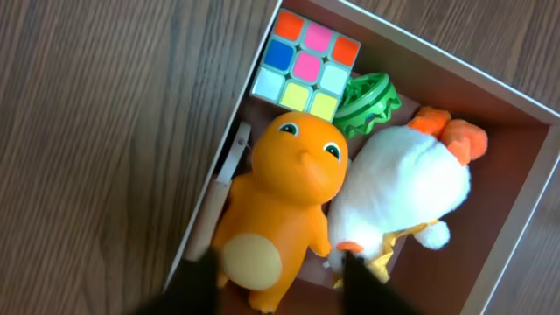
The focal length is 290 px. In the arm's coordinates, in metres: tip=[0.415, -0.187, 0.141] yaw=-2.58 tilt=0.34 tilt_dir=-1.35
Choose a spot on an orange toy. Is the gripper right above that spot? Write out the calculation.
Orange toy: at (273, 224)
Where the gripper would land: (263, 195)
Offset right in the picture ≈ 0.006 m
Offset up in the picture ≈ -0.017 m
Picture right, in the arm's axes = (cos(yaw), sin(yaw)) = (cos(-2.58), sin(-2.58)) = (-0.846, -0.533)
Picture up, in the arm's axes = (-sin(yaw), cos(yaw)) = (0.533, -0.846)
Move = offset right * picture right + offset up * picture up = 0.006 * (-0.846, -0.533) + (-0.017) * (0.533, -0.846) = (-0.014, 0.011) m
Target = tip + move = (0.415, -0.187) + (-0.014, 0.011) = (0.401, -0.176) m
Distance to move = sqrt((-0.014)^2 + 0.011^2) = 0.018 m
Lined up (within 0.02 m)? 0.018 < 0.02, so yes
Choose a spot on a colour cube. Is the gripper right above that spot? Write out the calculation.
Colour cube: at (304, 71)
Where the gripper would land: (263, 195)
Offset right in the picture ≈ 0.027 m
Offset up in the picture ≈ 0.078 m
Picture right, in the arm's axes = (cos(yaw), sin(yaw)) = (cos(-2.58), sin(-2.58)) = (-0.846, -0.533)
Picture up, in the arm's axes = (-sin(yaw), cos(yaw)) = (0.533, -0.846)
Move = offset right * picture right + offset up * picture up = 0.027 * (-0.846, -0.533) + 0.078 * (0.533, -0.846) = (0.019, -0.080) m
Target = tip + move = (0.415, -0.187) + (0.019, -0.080) = (0.434, -0.267) m
Distance to move = sqrt(0.019^2 + (-0.080)^2) = 0.082 m
Lined up (within 0.02 m)? 0.082 >= 0.02, so no
